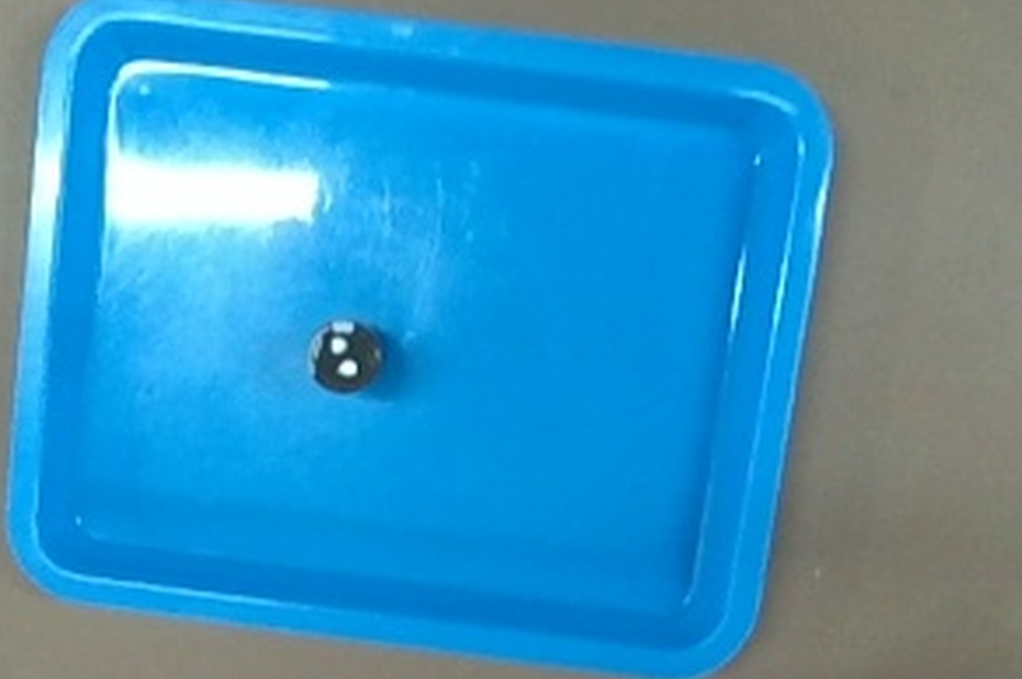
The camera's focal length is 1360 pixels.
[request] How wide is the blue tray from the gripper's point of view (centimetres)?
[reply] 32.7
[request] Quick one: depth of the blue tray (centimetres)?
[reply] 59.9
